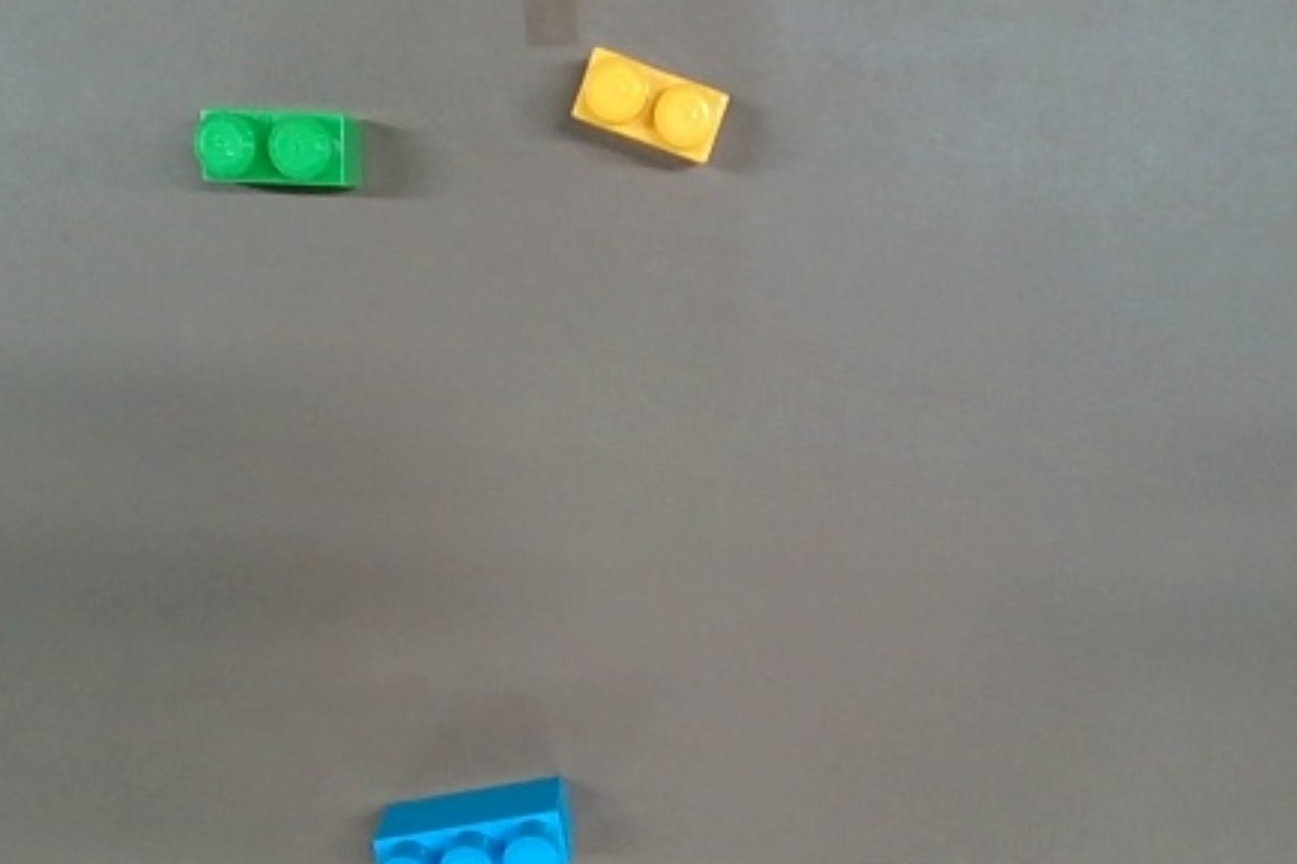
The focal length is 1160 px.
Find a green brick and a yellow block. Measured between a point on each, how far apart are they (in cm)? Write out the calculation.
Green brick: at (246, 144), depth ≈ 48.8 cm
Yellow block: at (638, 100), depth ≈ 49.3 cm
Difference in the image plane ≈ 16.7 cm
Depth difference = 49.3 − 48.8 = 0.5 cm
Distance = √(difference in the image plane² + depth difference²) = √(16.7² + 0.5²) = 16.7 cm
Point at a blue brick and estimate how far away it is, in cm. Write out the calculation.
Pixel: (458, 844)
Edge pixels: (376, 859), (570, 826)
Size in the image = √((570 − 376)² + (859 − 826)²) = 197 px
Real size ≈ 9.7 cm
Distance = focal length × real size / size in the image = 1160 × 9.7 / 197 = 57.1 cm
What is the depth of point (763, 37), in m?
0.53
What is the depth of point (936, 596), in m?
0.58
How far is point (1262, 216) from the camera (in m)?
0.55
